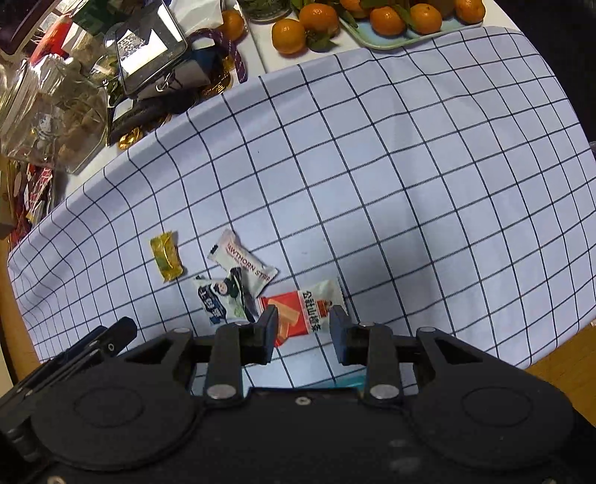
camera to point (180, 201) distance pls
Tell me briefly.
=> I'd estimate 28.2 centimetres.
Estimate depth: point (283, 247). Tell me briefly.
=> It's about 25.9 centimetres away.
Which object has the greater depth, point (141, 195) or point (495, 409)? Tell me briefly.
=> Farther: point (141, 195)
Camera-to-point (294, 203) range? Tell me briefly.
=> That's 25.9 centimetres.
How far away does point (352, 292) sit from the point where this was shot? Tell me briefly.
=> The camera is 24.6 centimetres from point (352, 292).
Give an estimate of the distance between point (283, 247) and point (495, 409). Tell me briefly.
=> I get 22.8 centimetres.
